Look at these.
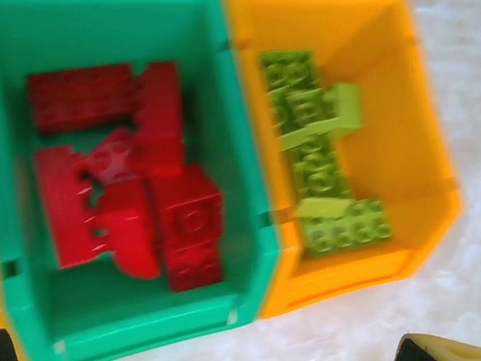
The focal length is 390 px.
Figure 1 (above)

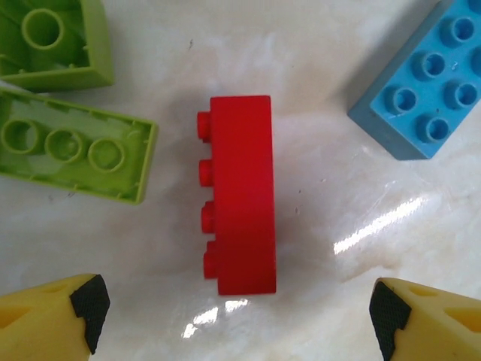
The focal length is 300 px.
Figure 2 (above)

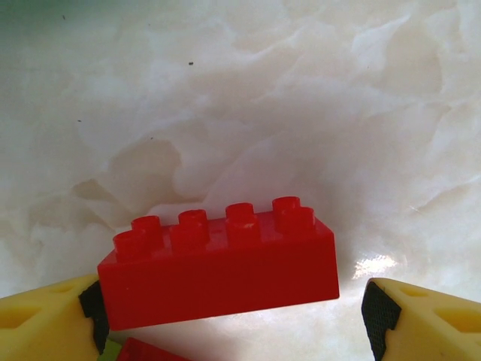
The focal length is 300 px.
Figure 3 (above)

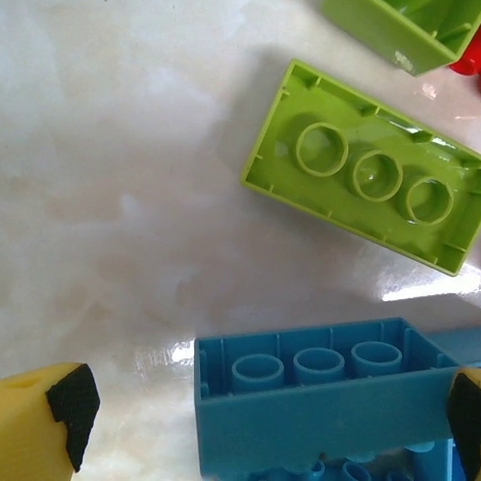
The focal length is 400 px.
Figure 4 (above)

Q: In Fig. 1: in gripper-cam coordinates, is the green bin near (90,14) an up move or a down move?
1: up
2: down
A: 1
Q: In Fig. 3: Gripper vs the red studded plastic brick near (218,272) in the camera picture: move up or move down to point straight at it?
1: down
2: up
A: 2
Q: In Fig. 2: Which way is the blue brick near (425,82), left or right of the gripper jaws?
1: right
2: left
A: 1
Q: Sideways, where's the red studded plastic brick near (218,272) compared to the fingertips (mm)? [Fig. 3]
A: 5 mm left.
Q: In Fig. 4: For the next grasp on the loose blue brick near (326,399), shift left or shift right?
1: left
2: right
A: 2
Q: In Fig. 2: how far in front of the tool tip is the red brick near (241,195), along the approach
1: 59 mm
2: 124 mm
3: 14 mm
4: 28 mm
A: 3
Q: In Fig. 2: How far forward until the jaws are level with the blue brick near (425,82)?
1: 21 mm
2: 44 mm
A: 2
